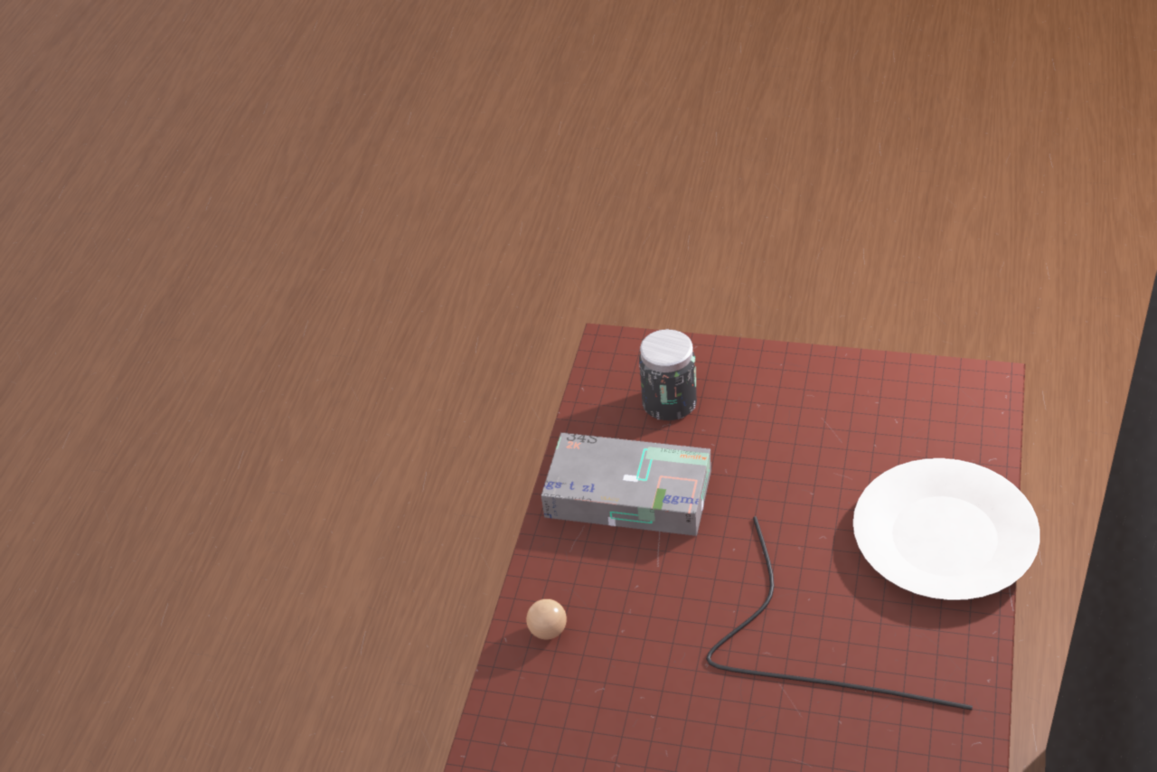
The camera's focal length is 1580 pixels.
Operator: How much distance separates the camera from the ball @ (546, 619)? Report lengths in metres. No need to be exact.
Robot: 1.7 m
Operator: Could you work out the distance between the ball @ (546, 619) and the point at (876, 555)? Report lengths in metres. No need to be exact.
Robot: 0.4 m
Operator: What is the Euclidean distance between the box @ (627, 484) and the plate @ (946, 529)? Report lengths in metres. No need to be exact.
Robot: 0.4 m
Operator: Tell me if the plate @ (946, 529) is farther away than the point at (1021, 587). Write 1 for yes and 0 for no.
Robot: 0
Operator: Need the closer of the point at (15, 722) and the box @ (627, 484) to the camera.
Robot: the box @ (627, 484)
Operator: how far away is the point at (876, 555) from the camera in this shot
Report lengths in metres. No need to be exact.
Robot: 1.7 m
